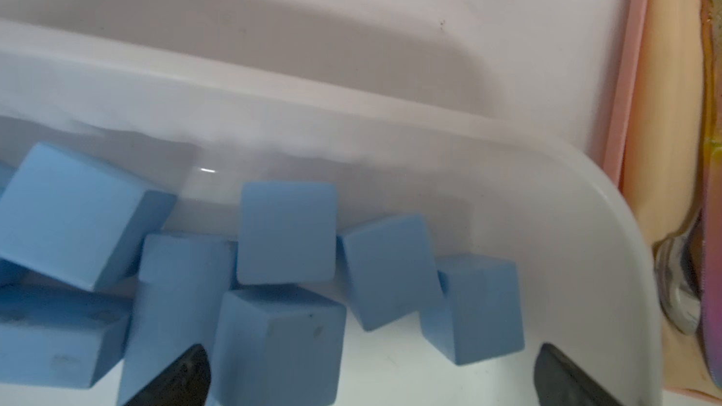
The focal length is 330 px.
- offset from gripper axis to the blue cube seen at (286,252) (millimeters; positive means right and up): [-28, +22]
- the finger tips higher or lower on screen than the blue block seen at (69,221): lower
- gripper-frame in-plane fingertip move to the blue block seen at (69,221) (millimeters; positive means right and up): [-83, +38]
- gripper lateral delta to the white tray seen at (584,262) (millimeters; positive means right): +69
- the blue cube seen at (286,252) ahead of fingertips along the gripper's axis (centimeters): 2
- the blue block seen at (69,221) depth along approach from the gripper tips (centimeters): 1
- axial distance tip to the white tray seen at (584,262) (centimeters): 2
